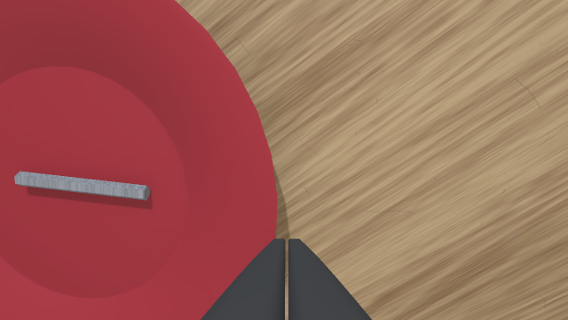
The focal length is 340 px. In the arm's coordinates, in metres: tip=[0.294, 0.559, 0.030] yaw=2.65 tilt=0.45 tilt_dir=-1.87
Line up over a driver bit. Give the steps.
Driver bit: at (82, 185)
Going straight down, the gripper lands at: (296, 206)
Offset right in the picture ≈ -0.080 m
Offset up in the picture ≈ 0.008 m
Picture right, in the arm's axes = (cos(yaw), sin(yaw)) = (cos(2.65), sin(2.65)) = (-0.882, 0.472)
Picture up, in the arm's axes = (-sin(yaw), cos(yaw)) = (-0.472, -0.882)
Move = offset right × picture right + offset up × picture up = -0.080 × (-0.882, 0.472) + 0.008 × (-0.472, -0.882) = (0.067, -0.045) m
Target = tip + move = (0.294, 0.559) + (0.067, -0.045) = (0.361, 0.514) m
Length of the move = √(0.067² + (-0.045)²) = 0.081 m
Lined up to begin with (within 0.02 m)? 0.081 ≥ 0.02, so no
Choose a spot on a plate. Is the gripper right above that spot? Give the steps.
Plate: at (130, 128)
Going straight down, the gripper lands at: (296, 206)
Offset right in the picture ≈ -0.062 m
Offset up in the picture ≈ 0.029 m
Picture right, in the arm's axes = (cos(yaw), sin(yaw)) = (cos(2.65), sin(2.65)) = (-0.882, 0.472)
Picture up, in the arm's axes = (-sin(yaw), cos(yaw)) = (-0.472, -0.882)
Move = offset right × picture right + offset up × picture up = -0.062 × (-0.882, 0.472) + 0.029 × (-0.472, -0.882) = (0.041, -0.055) m
Target = tip + move = (0.294, 0.559) + (0.041, -0.055) = (0.335, 0.504) m
Length of the move = √(0.041² + (-0.055)²) = 0.069 m
Lined up (within 0.02 m)? 0.069 ≥ 0.02, so no
